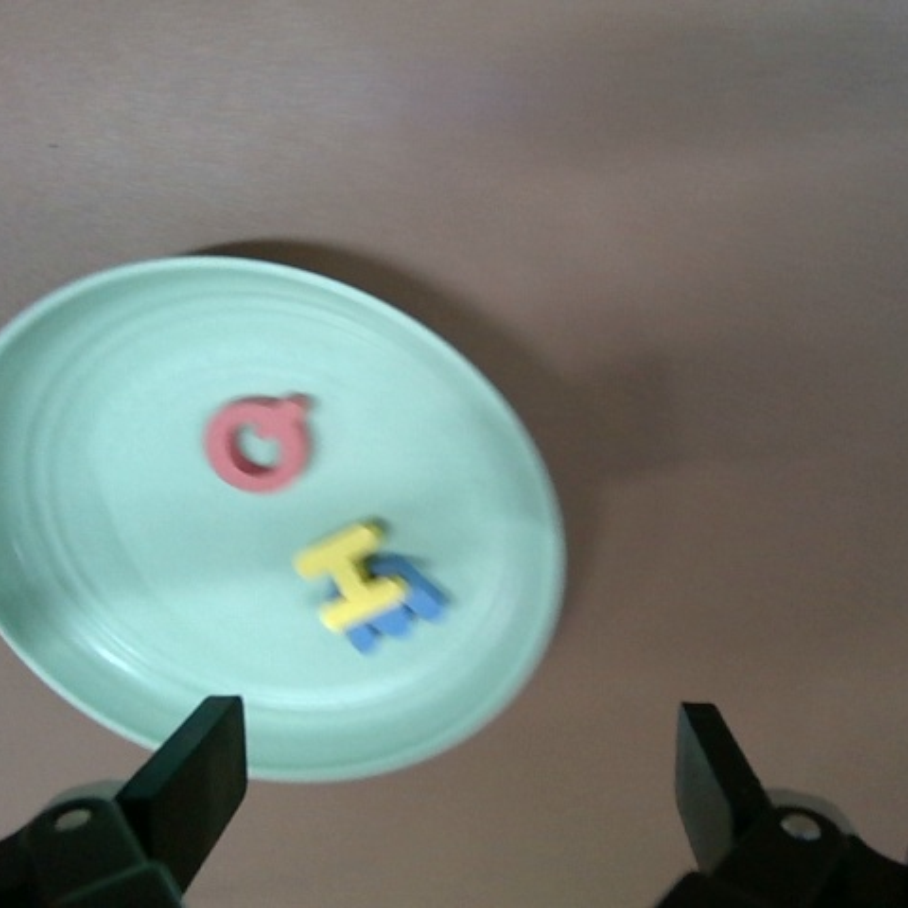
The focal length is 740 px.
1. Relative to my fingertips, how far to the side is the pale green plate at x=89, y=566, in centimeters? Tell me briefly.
Roughly 14.3 cm left for the pale green plate.
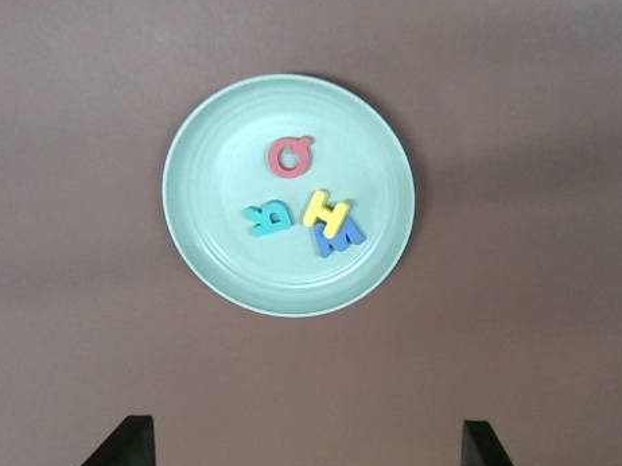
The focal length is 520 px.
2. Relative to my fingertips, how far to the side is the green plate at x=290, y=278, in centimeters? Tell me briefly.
Roughly 3.6 cm left for the green plate at x=290, y=278.
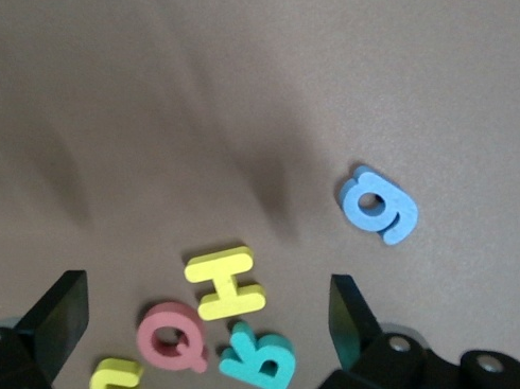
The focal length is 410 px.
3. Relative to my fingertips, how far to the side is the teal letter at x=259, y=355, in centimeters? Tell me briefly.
Roughly 2.1 cm right for the teal letter at x=259, y=355.
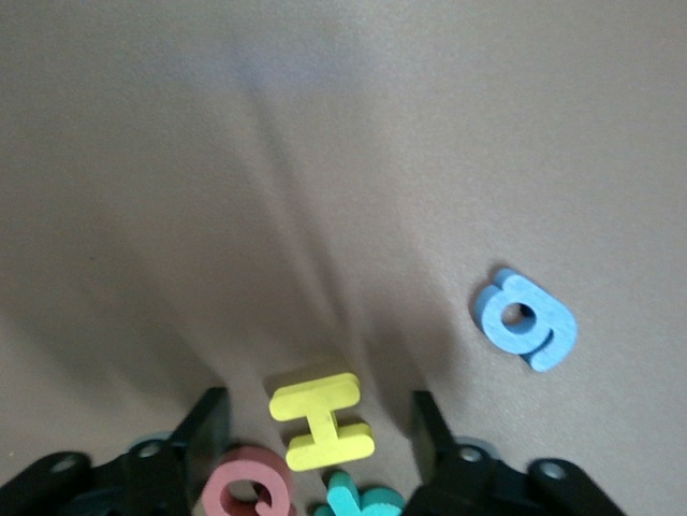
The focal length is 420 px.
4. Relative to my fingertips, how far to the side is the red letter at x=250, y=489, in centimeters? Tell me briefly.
Roughly 2.6 cm left for the red letter at x=250, y=489.
